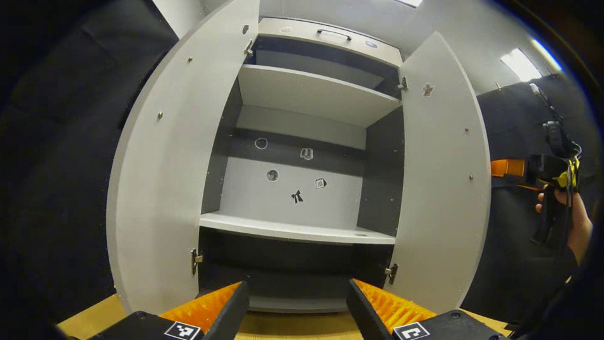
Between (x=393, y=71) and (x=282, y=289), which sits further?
(x=393, y=71)

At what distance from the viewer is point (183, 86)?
0.645 feet

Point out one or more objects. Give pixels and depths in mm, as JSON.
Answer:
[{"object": "cabinet shelves", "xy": [301, 230], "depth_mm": 403}]

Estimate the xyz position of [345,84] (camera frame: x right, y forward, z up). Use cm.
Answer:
(11.9, 50.1, 27.0)

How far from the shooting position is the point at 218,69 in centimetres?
29.9

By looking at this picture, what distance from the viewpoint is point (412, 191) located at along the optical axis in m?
0.406

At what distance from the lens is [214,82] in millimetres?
298

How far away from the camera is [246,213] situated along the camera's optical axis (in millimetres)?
621

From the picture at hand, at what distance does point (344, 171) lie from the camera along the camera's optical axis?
26.70 inches

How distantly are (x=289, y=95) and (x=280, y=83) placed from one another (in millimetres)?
68

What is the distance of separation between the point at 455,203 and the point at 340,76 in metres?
0.610

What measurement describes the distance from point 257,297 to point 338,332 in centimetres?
26.7

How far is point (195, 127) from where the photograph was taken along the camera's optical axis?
0.881ft

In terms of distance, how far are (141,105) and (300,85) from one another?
47.3 centimetres

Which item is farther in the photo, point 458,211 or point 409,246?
point 409,246

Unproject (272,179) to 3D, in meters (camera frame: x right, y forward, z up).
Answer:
(-0.094, 0.643, -0.033)

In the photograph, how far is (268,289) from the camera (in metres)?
0.409

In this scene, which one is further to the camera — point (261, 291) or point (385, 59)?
point (385, 59)
